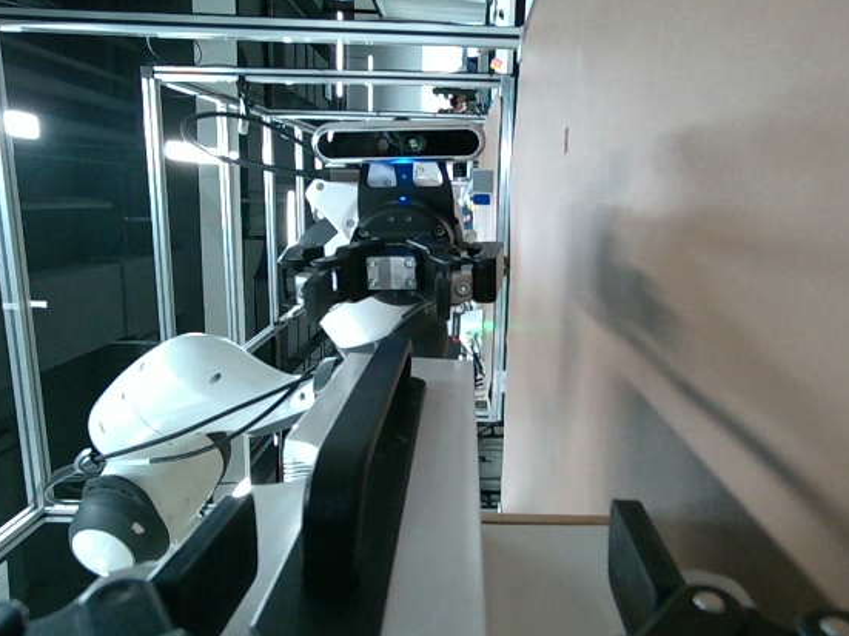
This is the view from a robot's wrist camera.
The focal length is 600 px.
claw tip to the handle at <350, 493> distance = 2.4 cm
